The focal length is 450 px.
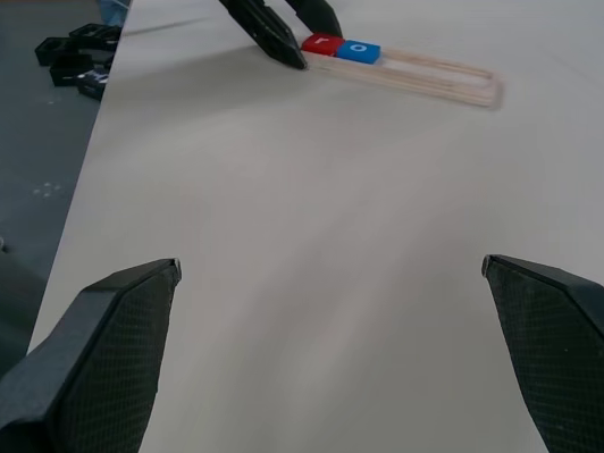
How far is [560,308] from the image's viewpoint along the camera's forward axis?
7.2cm

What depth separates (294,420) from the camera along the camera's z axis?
0.477 ft

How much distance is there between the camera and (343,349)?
16.5cm

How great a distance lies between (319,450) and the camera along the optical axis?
0.455ft

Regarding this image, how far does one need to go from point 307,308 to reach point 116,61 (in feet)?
0.92

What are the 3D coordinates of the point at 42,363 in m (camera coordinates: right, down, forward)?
(-0.034, 0.018, 0.060)

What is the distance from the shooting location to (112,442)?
0.07 meters

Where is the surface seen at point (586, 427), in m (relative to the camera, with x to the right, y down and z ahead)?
(0.043, 0.030, 0.065)

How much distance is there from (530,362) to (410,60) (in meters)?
0.33

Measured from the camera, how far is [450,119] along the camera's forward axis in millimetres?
295

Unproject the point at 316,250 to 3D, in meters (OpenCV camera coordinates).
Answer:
(0.006, 0.011, 0.203)

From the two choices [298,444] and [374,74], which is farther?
[374,74]

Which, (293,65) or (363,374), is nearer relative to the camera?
(363,374)

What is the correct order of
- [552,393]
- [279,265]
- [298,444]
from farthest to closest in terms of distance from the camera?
[279,265] > [298,444] > [552,393]

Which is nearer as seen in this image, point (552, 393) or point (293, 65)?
point (552, 393)

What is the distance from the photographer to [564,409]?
70 millimetres

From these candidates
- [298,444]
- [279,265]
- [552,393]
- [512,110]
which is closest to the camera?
[552,393]

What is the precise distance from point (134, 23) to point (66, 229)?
272 mm

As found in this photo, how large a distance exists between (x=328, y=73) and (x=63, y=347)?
318 millimetres

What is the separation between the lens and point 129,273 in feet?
0.28

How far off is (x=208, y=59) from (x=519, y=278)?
324 millimetres

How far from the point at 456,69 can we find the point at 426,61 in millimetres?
26

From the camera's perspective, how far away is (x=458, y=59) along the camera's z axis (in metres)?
0.37
